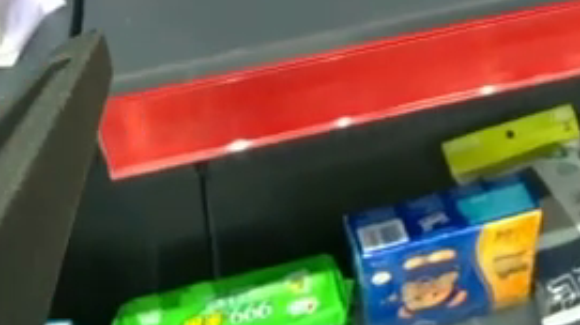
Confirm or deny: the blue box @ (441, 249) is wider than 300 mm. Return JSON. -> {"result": false}
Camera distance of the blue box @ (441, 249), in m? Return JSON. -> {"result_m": 0.585}
